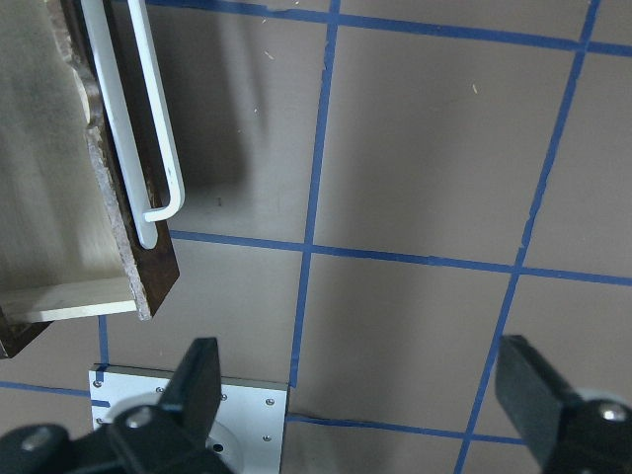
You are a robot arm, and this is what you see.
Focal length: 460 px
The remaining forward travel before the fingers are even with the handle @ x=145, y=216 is 0.174 m.
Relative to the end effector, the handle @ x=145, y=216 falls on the left.
